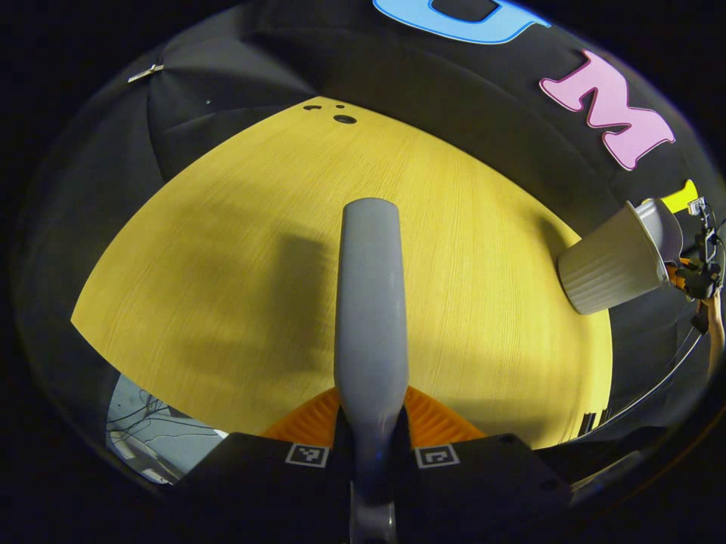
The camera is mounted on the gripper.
Please tell me the depth of the spot at pixel (289, 142) as seen from the camera. [millimeters] A rough figure will do. Number only.
370
Please tell me the depth of the spot at pixel (300, 103) as seen from the camera. [millimeters] A rough figure will do. Number only.
466
Please tell me the depth of the spot at pixel (340, 109) as seen from the camera. [millimeters] A rough figure will do. Number only.
500
Please tell me the depth of the spot at pixel (275, 196) as seen from the camera. [millimeters] A rough figure will do. Number only.
302
Please tell me the depth of the spot at pixel (361, 295) as seen from the camera. [millimeters] A rough figure will do. Number only.
120
Please tell me the depth of the spot at pixel (532, 415) as seen from the camera. [millimeters] A rough figure will do. Number only.
237
